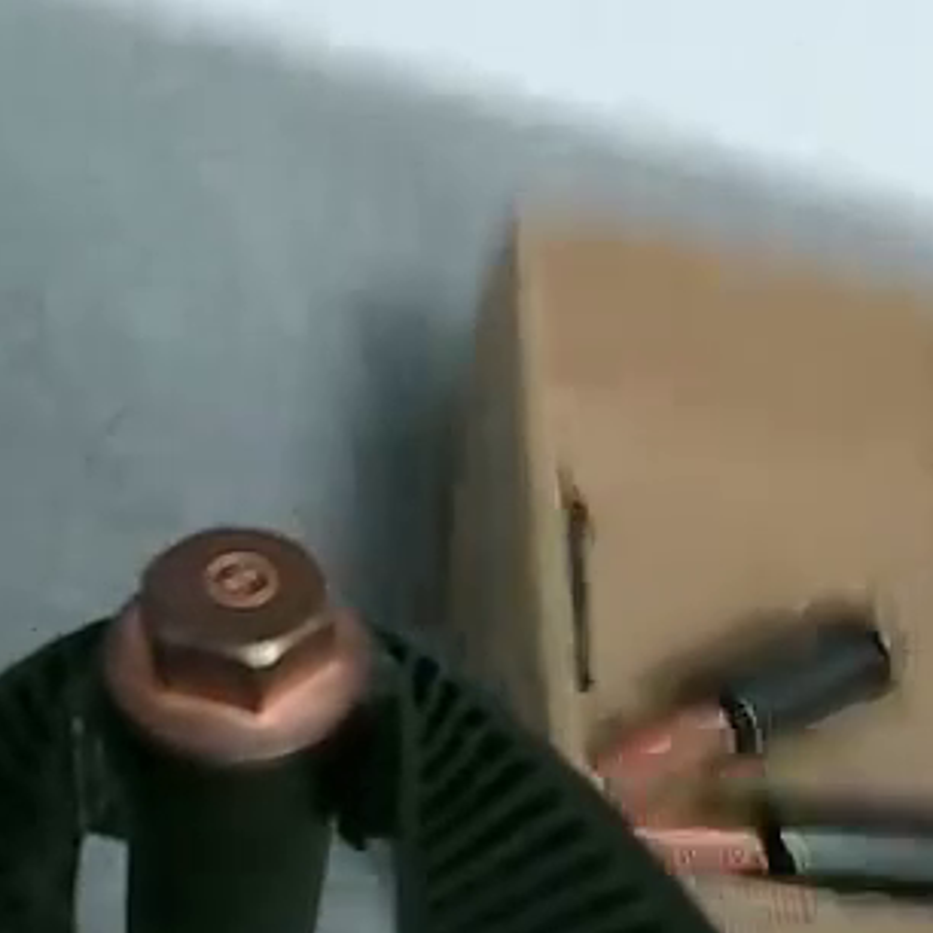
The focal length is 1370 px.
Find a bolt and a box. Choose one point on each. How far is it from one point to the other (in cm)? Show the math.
Bolt: pixel (236, 614), depth ≈ 11.1 cm
Box: pixel (772, 434), depth ≈ 32.5 cm
Offset across the image ≈ 11.5 cm
Depth offset = 32.5 − 11.1 = 21.4 cm
Total distance = √(offset across the image² + depth offset²) = √(11.5² + 21.4²) = 24.3 cm
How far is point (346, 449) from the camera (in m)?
0.319
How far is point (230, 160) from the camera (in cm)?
41.9
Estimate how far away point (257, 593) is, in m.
0.114
